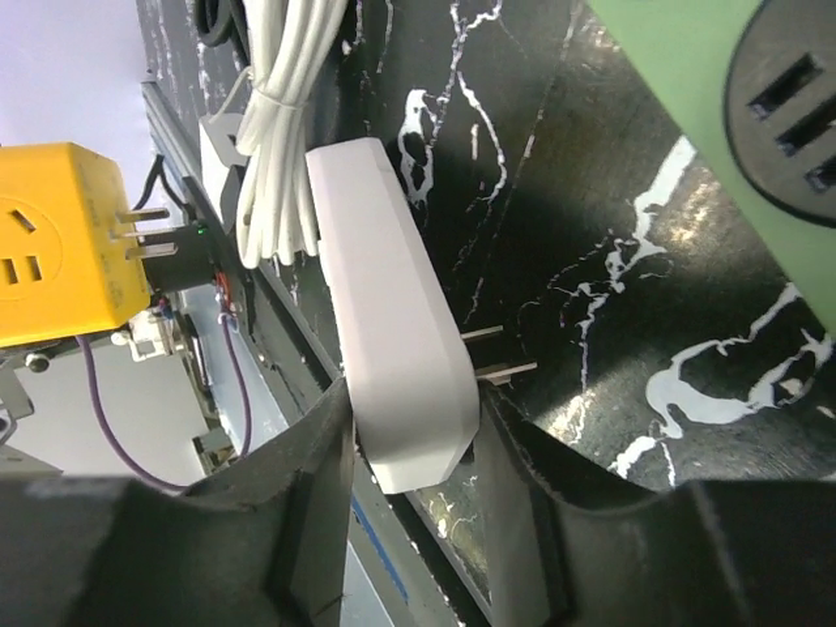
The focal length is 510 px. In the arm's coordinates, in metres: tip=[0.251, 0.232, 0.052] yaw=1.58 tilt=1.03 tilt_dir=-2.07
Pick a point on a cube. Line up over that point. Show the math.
Cube: at (59, 250)
Where the gripper would land: (529, 342)
Gap right in the image: about -0.084 m
Gap up in the image: about 0.035 m
Image right, in the arm's axes = (cos(yaw), sin(yaw)) = (cos(1.58), sin(1.58)) = (-0.009, 1.000)
Image up, in the arm's axes = (-sin(yaw), cos(yaw)) = (-1.000, -0.009)
Move = gap right * image right + gap up * image up = -0.084 * (-0.009, 1.000) + 0.035 * (-1.000, -0.009) = (-0.034, -0.084) m
New position = tip + move = (0.251, 0.232) + (-0.034, -0.084) = (0.217, 0.148) m
Distance to move = sqrt((-0.034)^2 + (-0.084)^2) = 0.091 m
Lined up before the move (within 0.02 m)? 0.091 >= 0.02, so no
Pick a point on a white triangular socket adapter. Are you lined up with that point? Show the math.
White triangular socket adapter: at (393, 328)
Where the gripper would land: (529, 342)
Gap right in the image: about 0.001 m
Gap up in the image: about 0.021 m
Image right, in the arm's axes = (cos(yaw), sin(yaw)) = (cos(1.58), sin(1.58)) = (-0.009, 1.000)
Image up, in the arm's axes = (-sin(yaw), cos(yaw)) = (-1.000, -0.009)
Move = gap right * image right + gap up * image up = 0.001 * (-0.009, 1.000) + 0.021 * (-1.000, -0.009) = (-0.021, 0.001) m
New position = tip + move = (0.251, 0.232) + (-0.021, 0.001) = (0.230, 0.233) m
Distance to move = sqrt((-0.021)^2 + 0.001^2) = 0.021 m
Lined up (within 0.02 m)? 0.021 >= 0.02, so no
